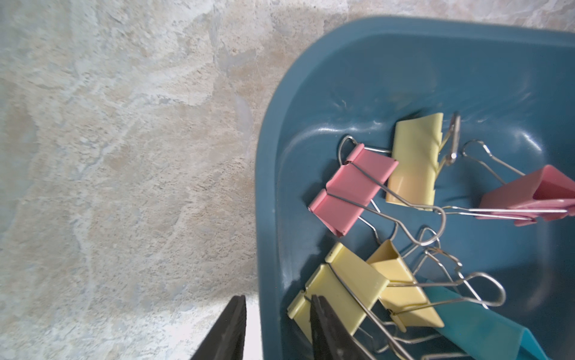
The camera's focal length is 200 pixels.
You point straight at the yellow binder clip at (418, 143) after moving 8.1 centimetres right and 5.3 centimetres up.
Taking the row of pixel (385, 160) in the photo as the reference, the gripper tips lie below it.
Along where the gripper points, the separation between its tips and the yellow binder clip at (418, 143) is 5.5 centimetres.
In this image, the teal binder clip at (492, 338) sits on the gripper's right.
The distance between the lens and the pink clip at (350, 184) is 12.1 centimetres.
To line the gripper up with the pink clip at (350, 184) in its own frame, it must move 3.2 centimetres up.
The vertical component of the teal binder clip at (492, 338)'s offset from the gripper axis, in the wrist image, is 3.0 centimetres down.
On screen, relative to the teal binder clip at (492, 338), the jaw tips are higher.
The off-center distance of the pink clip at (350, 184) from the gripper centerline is 4.0 centimetres right.
